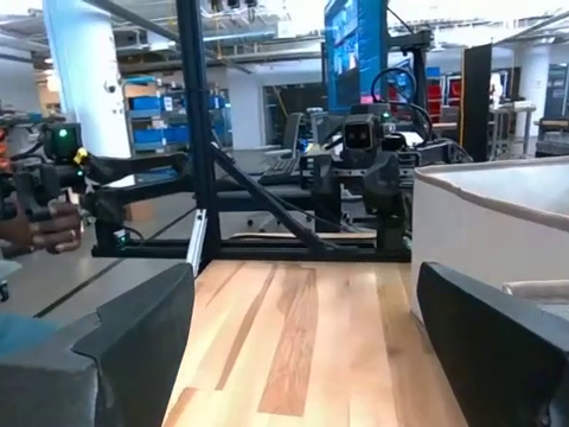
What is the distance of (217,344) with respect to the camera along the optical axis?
39.8 centimetres

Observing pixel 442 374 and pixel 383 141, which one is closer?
pixel 442 374

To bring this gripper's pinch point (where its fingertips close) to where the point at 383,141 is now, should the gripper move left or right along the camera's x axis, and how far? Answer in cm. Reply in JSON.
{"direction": "right", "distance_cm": 13.7}

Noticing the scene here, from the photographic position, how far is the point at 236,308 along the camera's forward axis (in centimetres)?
46.1

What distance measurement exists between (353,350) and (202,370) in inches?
5.94

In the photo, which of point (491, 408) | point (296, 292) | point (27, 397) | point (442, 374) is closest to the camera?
point (27, 397)

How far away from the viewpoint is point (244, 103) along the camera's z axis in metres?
3.94

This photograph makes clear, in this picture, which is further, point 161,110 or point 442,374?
point 161,110

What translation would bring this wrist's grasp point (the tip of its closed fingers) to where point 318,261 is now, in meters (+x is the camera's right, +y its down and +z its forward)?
(0.046, 0.055, 0.486)

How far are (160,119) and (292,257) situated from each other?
4.04 meters

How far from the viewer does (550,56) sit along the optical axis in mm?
4099

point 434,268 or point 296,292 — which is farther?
point 296,292

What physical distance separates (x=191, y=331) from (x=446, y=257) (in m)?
0.28

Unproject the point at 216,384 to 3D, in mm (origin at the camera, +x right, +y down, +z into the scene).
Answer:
(-62, 156, 344)

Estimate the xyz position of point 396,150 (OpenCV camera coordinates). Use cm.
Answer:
(16.5, -9.3, 57.3)

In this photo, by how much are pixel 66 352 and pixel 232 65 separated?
4.19m

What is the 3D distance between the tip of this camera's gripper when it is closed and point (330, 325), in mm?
339

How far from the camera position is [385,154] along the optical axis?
562 mm

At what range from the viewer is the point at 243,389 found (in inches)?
13.30

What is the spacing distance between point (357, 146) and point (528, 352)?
0.50 metres

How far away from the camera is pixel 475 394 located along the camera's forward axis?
0.08 m

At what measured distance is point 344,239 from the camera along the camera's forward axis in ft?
2.14

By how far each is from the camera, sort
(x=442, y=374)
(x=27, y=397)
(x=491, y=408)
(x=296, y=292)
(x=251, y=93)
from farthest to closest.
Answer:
1. (x=251, y=93)
2. (x=296, y=292)
3. (x=442, y=374)
4. (x=491, y=408)
5. (x=27, y=397)

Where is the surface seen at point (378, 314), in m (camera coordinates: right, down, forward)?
(0.108, 0.116, 0.444)

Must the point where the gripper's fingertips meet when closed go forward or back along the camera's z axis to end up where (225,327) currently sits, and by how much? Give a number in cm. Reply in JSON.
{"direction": "forward", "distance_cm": 31.6}

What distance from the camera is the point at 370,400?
0.33m

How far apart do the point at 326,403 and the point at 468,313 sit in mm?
277
